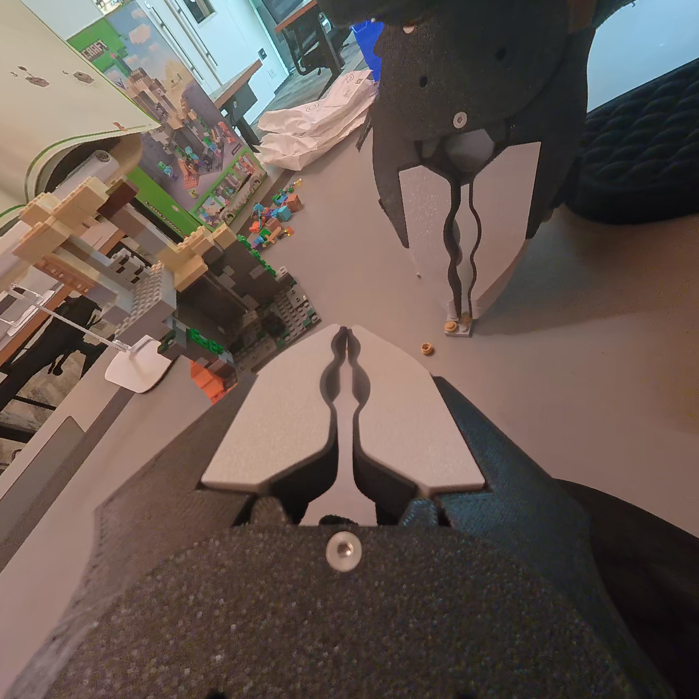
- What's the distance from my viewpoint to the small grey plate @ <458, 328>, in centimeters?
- 19.8 cm.
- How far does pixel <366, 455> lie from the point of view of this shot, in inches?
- 2.7 in.
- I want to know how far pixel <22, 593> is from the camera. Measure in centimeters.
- 26.5 cm.
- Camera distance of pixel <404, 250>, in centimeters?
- 27.3 cm.
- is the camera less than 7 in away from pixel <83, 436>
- Nope.
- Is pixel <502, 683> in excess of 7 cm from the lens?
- Nope.
